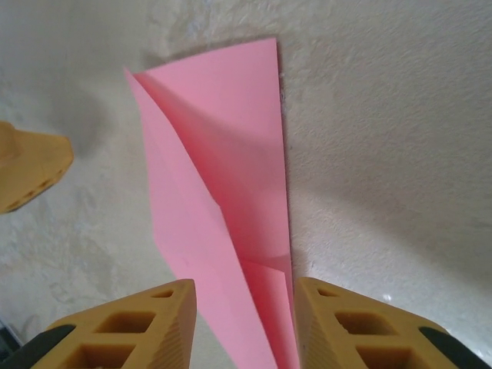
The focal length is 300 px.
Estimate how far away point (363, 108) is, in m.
0.108
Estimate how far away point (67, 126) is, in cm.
23.9
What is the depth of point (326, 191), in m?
0.121
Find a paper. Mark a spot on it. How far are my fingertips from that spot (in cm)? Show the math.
Where the fingertips would meet: at (246, 291), depth ≈ 9.4 cm
Paper: at (209, 105), depth ≈ 15.0 cm
Ahead = object depth - fingertip depth = 15.0 - 9.4 = 5.6 cm
Right of the fingertips ≈ -1.8 cm
Down from the fingertips ≈ -7.2 cm
Straight-line distance = √(ahead² + right² + down²) = √(5.6² + (-1.8)² + (-7.2)²) = 9.3 cm
